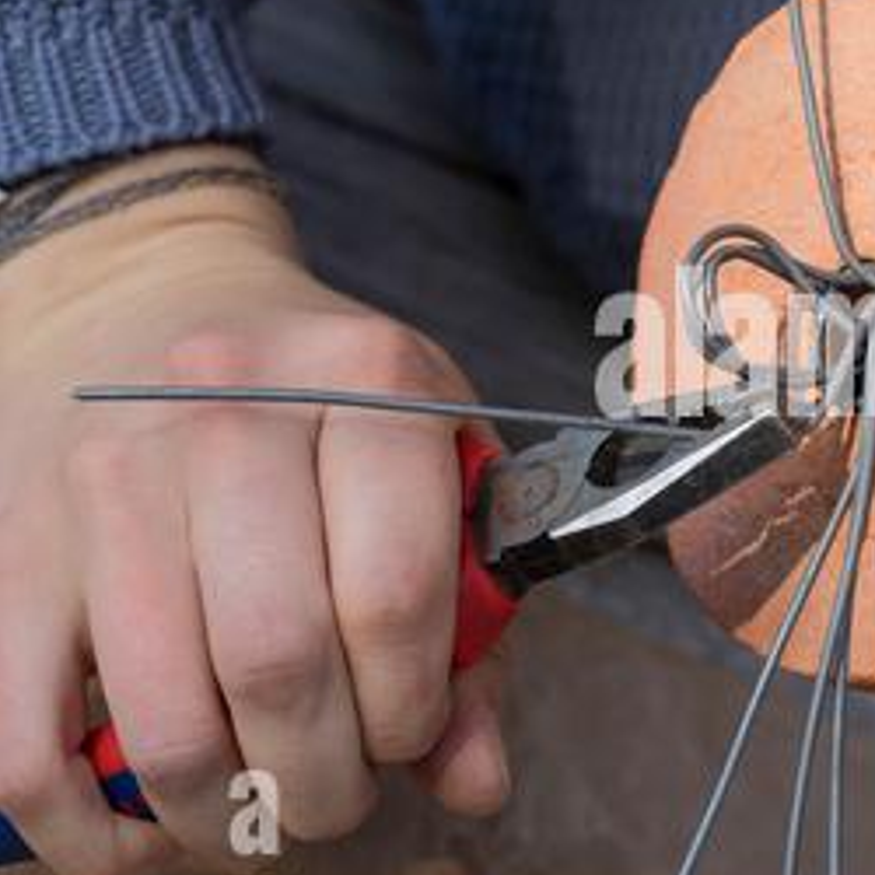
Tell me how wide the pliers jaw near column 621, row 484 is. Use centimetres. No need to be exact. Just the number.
2
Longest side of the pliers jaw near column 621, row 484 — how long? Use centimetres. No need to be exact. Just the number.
6
